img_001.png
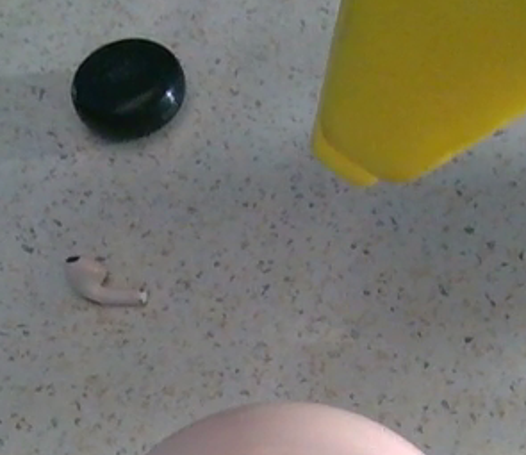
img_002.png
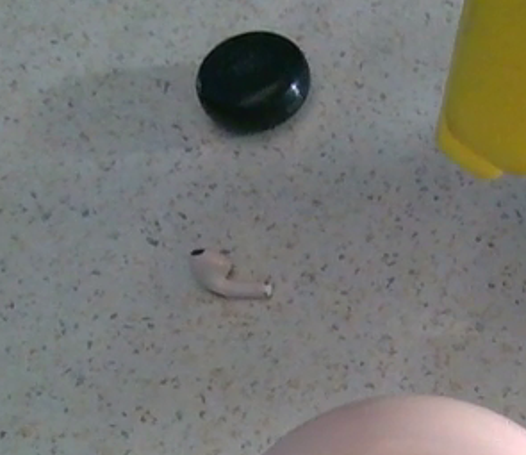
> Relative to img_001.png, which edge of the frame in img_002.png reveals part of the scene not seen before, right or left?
left
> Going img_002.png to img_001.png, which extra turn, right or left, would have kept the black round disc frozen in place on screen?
left
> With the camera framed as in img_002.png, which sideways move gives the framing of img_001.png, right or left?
right
